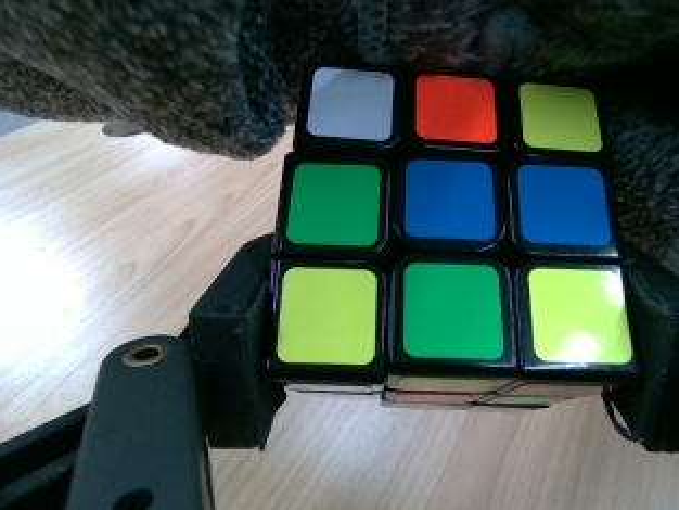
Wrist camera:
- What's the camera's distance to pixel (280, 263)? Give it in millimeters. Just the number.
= 83
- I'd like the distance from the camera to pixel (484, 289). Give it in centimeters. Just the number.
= 7.8
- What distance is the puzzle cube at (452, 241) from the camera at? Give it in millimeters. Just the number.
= 81
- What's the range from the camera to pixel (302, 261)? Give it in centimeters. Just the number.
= 8.3
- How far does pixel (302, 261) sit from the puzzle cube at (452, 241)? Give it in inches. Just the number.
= 1.0
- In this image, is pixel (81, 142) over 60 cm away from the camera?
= No.
